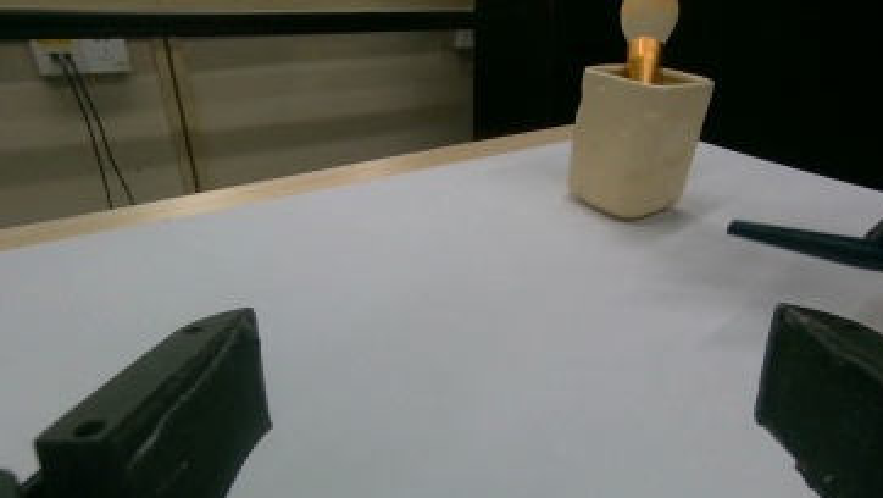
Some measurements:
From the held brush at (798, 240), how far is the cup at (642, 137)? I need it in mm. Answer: 137 mm.
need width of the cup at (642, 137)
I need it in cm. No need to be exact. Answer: 10 cm.
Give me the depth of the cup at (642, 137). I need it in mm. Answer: 397 mm.
